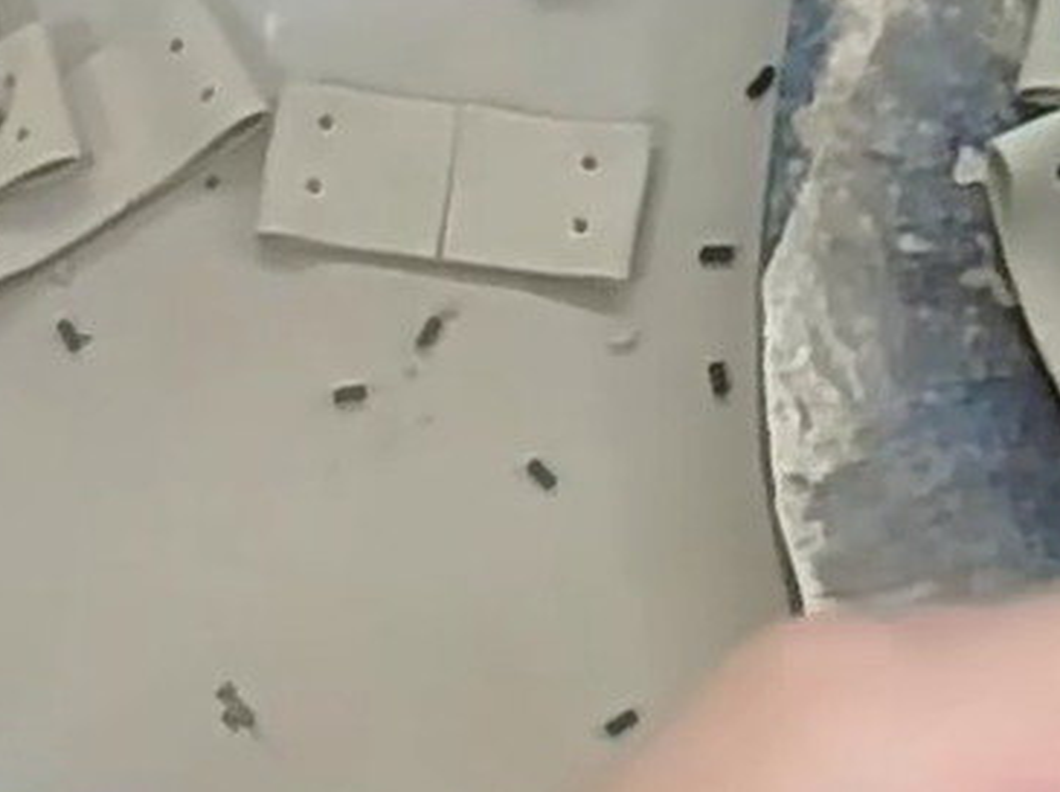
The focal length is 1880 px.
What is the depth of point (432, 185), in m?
0.31
